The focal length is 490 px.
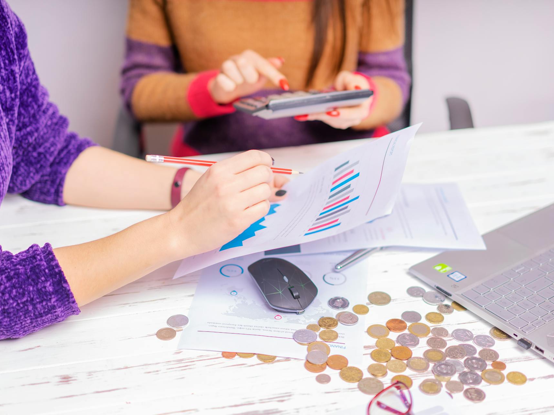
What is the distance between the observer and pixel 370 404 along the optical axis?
0.48 metres

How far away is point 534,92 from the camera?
86.1 inches

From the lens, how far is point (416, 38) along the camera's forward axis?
2001 mm

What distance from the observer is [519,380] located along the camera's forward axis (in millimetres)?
504

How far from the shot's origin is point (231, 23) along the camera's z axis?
4.03 ft

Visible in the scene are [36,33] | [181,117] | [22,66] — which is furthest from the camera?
[36,33]

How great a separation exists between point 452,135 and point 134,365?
2.89 feet

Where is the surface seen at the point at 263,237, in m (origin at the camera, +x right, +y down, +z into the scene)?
(-0.02, 0.04, 0.63)

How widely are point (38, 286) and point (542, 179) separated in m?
0.88

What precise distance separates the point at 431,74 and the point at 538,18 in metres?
0.46

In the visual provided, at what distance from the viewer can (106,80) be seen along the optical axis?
1.89 m

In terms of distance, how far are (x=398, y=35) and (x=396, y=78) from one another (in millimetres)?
108

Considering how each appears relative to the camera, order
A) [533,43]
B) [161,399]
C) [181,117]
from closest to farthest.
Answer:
[161,399]
[181,117]
[533,43]

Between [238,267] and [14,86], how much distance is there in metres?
0.44

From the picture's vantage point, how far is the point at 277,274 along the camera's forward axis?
653 mm

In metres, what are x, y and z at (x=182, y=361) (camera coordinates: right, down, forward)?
(-0.11, 0.17, 0.55)

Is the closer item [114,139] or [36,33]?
[114,139]

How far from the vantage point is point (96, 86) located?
1.87 metres

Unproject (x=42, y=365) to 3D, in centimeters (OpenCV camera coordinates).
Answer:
(-26, 18, 55)

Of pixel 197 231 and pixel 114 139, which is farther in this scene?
pixel 114 139

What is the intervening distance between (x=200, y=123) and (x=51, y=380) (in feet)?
2.82

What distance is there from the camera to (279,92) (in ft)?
4.01
